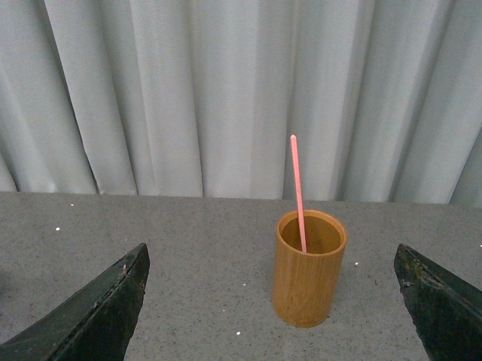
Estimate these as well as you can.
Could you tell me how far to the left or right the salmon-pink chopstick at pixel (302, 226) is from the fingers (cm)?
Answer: Right: 6.6 cm.
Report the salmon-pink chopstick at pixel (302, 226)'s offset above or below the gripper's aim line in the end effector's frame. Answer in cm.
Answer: Down: 15.9 cm.
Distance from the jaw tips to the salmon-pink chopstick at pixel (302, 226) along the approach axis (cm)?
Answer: 21.8 cm.
